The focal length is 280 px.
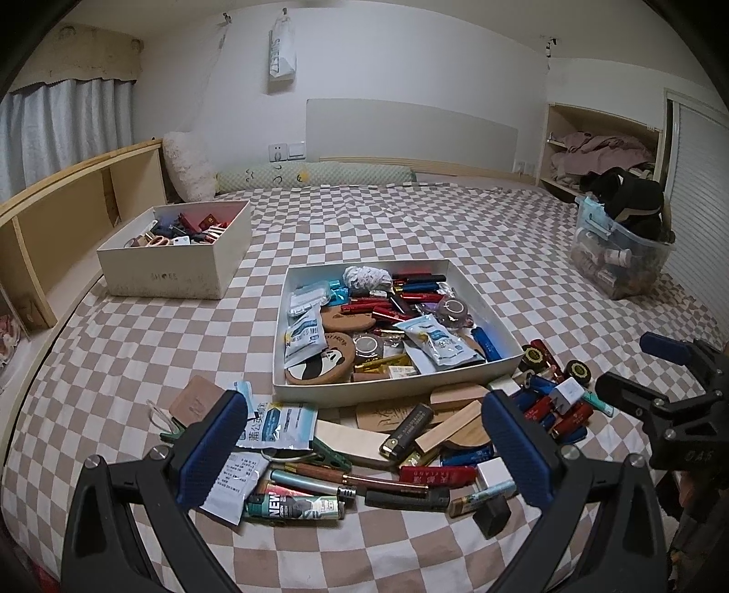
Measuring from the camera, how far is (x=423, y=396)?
0.321 m

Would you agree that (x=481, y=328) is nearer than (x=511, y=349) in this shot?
No

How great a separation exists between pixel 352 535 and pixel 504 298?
490mm

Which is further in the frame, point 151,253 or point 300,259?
point 300,259

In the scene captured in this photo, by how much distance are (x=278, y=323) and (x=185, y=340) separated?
170 mm

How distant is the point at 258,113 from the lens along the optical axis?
3.161 ft

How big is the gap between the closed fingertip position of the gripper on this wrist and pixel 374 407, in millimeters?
195

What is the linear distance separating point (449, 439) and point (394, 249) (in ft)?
1.587

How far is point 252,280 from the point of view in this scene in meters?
0.540

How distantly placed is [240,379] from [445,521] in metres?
0.295

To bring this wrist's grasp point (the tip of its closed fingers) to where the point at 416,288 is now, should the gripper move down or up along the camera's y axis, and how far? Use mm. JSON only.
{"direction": "up", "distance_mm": 79}

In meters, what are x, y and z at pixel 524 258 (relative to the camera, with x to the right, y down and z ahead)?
(0.437, -0.147, 0.656)

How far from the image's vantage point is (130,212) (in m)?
0.777

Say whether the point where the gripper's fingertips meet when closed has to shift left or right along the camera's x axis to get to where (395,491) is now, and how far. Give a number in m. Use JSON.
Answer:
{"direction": "right", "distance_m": 0.031}

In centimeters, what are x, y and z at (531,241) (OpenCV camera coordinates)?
(53.7, -22.6, 75.1)

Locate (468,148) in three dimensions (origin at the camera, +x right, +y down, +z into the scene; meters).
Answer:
(0.571, -0.884, 1.240)

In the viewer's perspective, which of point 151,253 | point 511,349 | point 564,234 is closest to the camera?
point 511,349

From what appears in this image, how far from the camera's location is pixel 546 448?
6.6cm

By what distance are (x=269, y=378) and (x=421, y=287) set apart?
0.300m

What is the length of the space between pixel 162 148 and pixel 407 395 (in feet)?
3.669

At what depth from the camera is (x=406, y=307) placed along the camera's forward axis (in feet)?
1.439

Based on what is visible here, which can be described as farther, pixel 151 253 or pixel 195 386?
pixel 151 253

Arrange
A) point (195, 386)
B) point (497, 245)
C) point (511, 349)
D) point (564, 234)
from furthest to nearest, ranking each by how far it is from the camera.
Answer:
point (564, 234) > point (497, 245) > point (511, 349) > point (195, 386)

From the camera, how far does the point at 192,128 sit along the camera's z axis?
0.916m

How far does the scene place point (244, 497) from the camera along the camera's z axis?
19.6 centimetres

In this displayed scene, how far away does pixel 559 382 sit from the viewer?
327mm

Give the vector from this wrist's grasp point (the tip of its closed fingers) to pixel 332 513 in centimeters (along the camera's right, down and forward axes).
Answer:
(-2.6, 13.8, 6.6)
